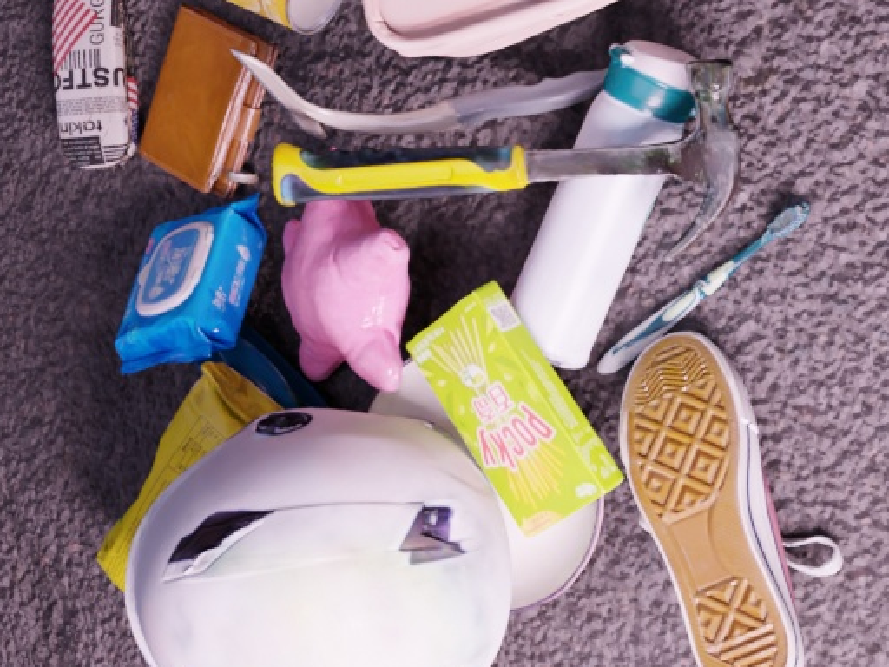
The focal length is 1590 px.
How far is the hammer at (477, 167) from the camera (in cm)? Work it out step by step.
Edge pixels: (276, 199), (729, 110)
Real size across the view: about 30.4 cm
Size in the image = sqrt((729 - 276)^2 + (199 - 110)^2) = 462 px
Depth = focal length * real size / size in the image = 1590 * 30.4 / 462 = 104.6 cm
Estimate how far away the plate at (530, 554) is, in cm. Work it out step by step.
Edge pixels: (409, 362), (572, 583)
Real size across the view: about 19.5 cm
Size in the image = sqrt((572 - 409)^2 + (583 - 362)^2) = 275 px
Depth = focal length * real size / size in the image = 1590 * 19.5 / 275 = 112.7 cm
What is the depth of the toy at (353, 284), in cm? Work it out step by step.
Edge pixels: (370, 202), (370, 385)
Real size across the view: about 13.4 cm
Size in the image = 385 - 202 = 183 px
Depth = focal length * real size / size in the image = 1590 * 13.4 / 183 = 116.4 cm
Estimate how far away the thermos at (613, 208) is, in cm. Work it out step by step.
Edge pixels: (669, 47), (545, 357)
Real size across the view: about 22.5 cm
Size in the image = sqrt((669 - 545)^2 + (357 - 47)^2) = 334 px
Depth = focal length * real size / size in the image = 1590 * 22.5 / 334 = 107.1 cm
